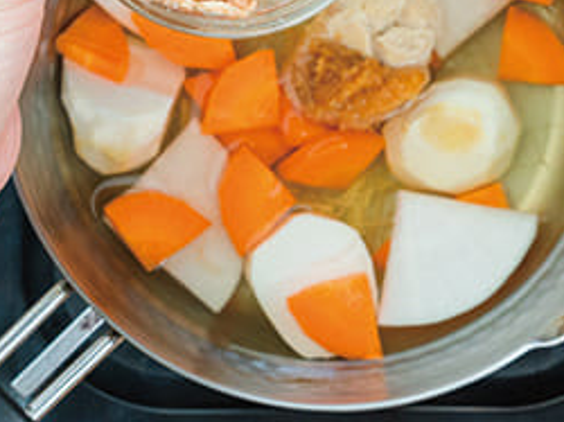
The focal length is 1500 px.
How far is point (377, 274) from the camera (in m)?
0.48
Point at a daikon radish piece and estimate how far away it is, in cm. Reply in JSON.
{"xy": [199, 192], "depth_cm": 47.2}
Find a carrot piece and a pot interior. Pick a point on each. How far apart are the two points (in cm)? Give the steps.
Carrot piece: pixel (332, 159), depth ≈ 48.0 cm
Pot interior: pixel (540, 179), depth ≈ 48.5 cm
Offset across the image ≈ 6.7 cm
Depth offset = 48.5 - 48.0 = 0.5 cm
Straight-line distance = √(offset across the image² + depth offset²) = √(6.7² + 0.5²) = 6.7 cm
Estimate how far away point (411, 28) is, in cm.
47.2
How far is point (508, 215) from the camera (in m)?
0.48
